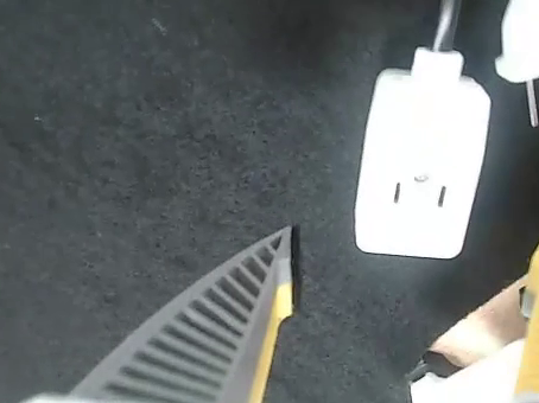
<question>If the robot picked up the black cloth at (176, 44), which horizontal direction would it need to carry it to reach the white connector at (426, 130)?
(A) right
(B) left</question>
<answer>A</answer>
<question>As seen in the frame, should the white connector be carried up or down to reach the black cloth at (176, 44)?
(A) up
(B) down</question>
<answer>A</answer>
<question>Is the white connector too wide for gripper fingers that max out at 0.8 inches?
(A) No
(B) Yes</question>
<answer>B</answer>
